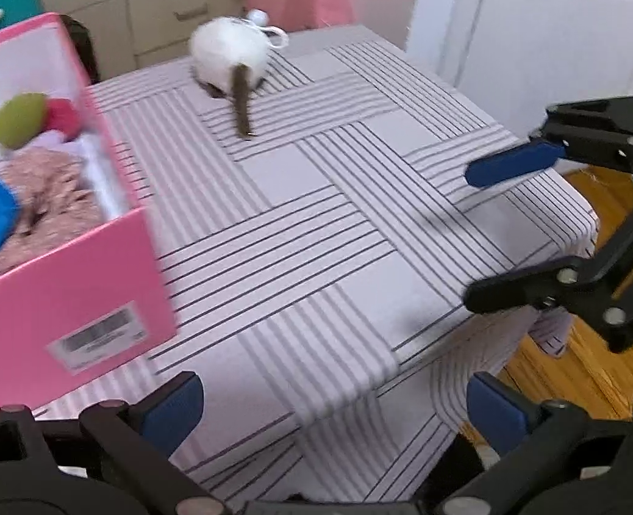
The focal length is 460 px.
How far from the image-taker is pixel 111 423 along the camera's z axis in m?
0.085

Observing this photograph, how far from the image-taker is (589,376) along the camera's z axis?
3.226 feet

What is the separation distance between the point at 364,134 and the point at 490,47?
59.7 cm

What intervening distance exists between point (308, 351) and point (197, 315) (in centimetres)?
7.2

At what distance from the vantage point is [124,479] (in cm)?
6.8

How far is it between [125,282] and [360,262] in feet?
0.530

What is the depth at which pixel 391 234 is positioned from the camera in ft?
1.069

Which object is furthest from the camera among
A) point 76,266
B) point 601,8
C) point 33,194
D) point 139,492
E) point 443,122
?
point 601,8

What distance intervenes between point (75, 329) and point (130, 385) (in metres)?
0.060

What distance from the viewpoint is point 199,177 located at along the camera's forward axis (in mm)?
343

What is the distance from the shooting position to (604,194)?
1.405 metres

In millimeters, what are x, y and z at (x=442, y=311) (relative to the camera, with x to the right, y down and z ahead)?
(82, 35, 287)

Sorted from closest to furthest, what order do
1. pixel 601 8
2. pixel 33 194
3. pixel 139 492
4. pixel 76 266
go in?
pixel 139 492, pixel 76 266, pixel 33 194, pixel 601 8

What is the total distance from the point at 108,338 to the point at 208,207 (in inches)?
5.39

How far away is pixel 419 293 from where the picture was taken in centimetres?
29.5

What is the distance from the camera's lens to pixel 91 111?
222 millimetres

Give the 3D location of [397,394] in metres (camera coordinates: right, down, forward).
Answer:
(0.050, 0.084, 0.268)

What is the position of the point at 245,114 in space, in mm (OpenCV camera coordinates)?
(-59, -119, 362)

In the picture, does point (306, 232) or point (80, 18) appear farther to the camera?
point (80, 18)

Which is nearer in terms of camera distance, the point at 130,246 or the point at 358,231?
the point at 130,246

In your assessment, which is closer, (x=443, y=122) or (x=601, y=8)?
(x=443, y=122)

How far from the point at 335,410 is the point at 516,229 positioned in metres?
0.209

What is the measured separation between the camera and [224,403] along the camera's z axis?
0.238m
